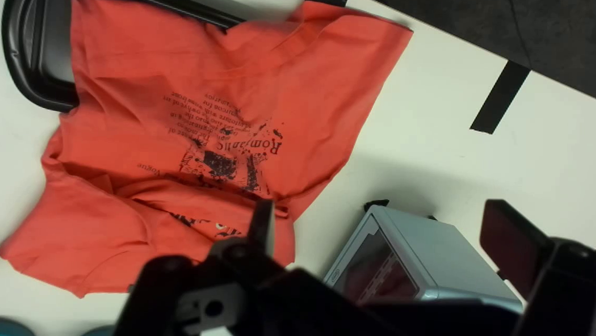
- the point at column 394, row 1 z distance from camera (inches): 46.7
- the point at column 512, row 221 camera range (inches): 5.4
- the point at column 346, row 260 / the point at column 401, row 248 distance (inches): 5.0
- the point at column 346, row 260 camera depth (inches): 24.8
- depth at the point at column 267, row 126 (inches): 20.1
